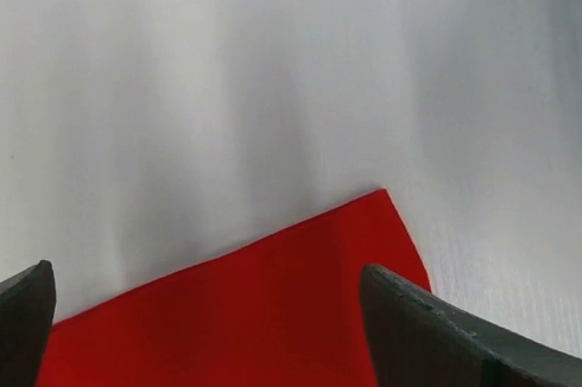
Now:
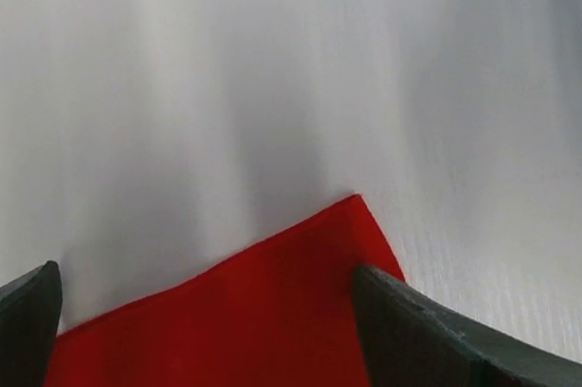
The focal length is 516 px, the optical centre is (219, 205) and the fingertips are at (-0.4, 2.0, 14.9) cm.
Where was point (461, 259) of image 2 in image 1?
[470, 249]
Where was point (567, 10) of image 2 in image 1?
[563, 21]
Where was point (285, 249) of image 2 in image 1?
[311, 236]
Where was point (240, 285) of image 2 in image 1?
[262, 269]
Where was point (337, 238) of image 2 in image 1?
[360, 228]
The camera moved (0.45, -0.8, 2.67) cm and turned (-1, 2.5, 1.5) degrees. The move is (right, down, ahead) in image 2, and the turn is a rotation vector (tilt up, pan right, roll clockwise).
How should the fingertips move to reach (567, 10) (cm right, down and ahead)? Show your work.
Match in image 1: (563, 21)
Lens distortion: small
Corrected for the turn = (563, 21) rotated by (1, -2.5, -1.5) degrees = (529, 7)
Disparity in x = 529 - 567 = -38 px
Pixels from centre = 529 - 219 = 310 px
Depth = (focal length * move right - pixels from centre * move ahead) / disparity = (516 * 0.45 - 310 * 2.67) / (-38) = (232.2 - 827.7) / (-38) = -595.5 / (-38) = 15.7 cm
Right of the camera ≈ 10.8 cm
Down from the camera ≈ -6.0 cm
Offset = (right, down, depth) - fingertips = (10.8, -6.0, 15.7) - (-0.4, 2.0, 14.9) = (11.2, -8.0, 0.8) cm
If I closed now, would that point be between the fingertips? no
